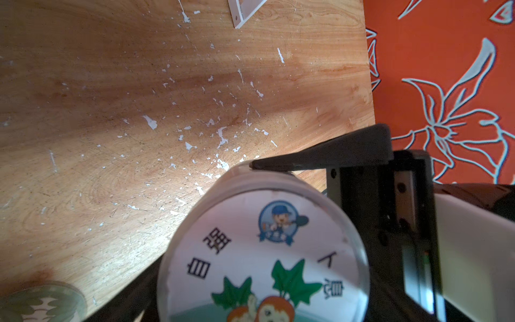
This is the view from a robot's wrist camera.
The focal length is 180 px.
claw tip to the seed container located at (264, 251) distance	0.036 meters.
